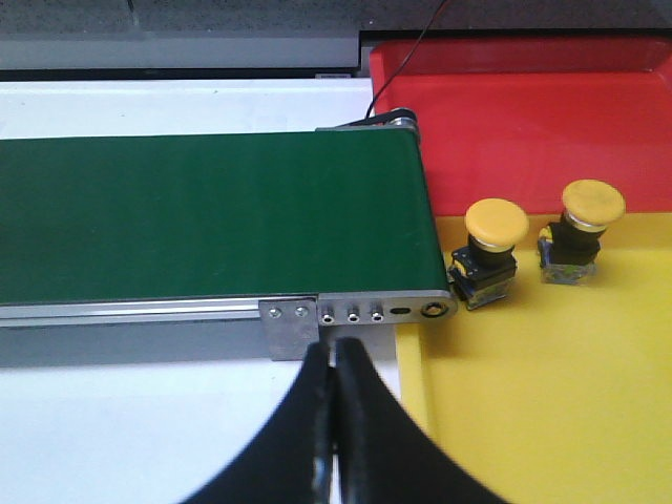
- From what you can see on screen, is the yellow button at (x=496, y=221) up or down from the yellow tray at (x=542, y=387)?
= up
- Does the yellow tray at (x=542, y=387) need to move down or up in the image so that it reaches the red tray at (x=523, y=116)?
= up
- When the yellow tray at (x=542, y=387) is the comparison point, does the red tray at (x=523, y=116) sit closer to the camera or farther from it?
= farther
